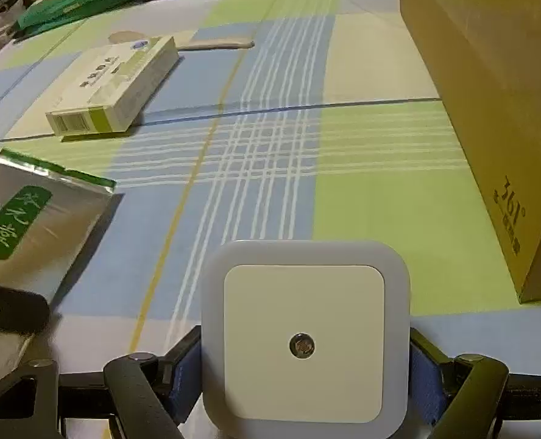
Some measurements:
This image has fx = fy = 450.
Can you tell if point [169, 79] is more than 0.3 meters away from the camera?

Yes

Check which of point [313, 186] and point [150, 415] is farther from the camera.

Point [313, 186], it's more distant.

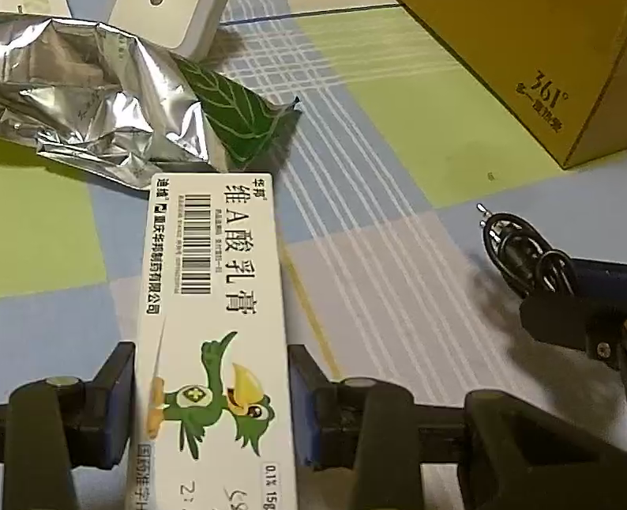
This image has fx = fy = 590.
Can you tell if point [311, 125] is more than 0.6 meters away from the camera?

No

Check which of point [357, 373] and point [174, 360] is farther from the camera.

Point [357, 373], it's more distant.

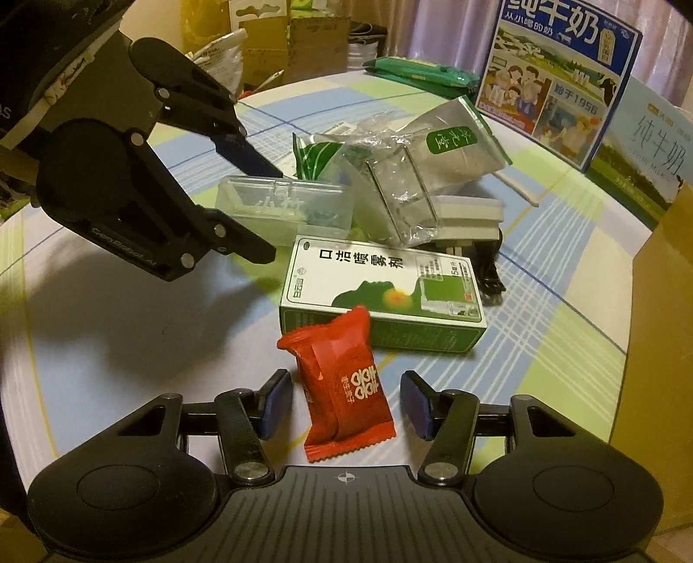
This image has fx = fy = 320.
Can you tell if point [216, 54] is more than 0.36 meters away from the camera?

Yes

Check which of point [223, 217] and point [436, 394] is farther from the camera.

Point [223, 217], it's more distant.

